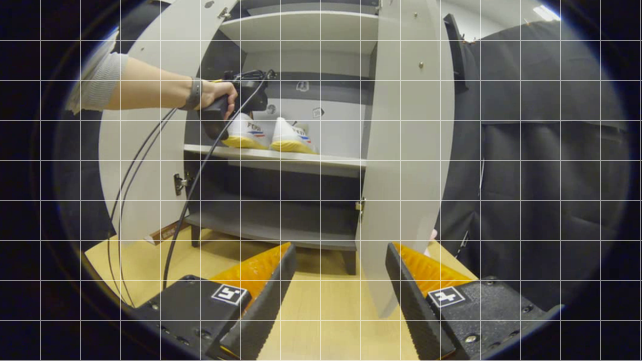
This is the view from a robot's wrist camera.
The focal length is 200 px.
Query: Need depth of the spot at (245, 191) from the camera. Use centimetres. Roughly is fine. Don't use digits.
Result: Sixty-six centimetres.
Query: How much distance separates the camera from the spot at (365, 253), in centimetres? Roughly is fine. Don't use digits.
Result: Thirty centimetres.
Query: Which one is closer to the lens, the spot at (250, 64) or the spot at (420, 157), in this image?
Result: The spot at (420, 157).
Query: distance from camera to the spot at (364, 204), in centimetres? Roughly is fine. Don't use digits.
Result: Thirty-five centimetres.
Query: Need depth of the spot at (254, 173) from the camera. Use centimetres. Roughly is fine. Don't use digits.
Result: Sixty-four centimetres.
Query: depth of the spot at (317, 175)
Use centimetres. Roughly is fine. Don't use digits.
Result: Sixty-two centimetres.
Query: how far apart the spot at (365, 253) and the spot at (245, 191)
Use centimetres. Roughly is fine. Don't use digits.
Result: Fifty centimetres.
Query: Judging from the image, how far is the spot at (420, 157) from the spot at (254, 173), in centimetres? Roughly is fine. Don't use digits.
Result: Fifty-eight centimetres.
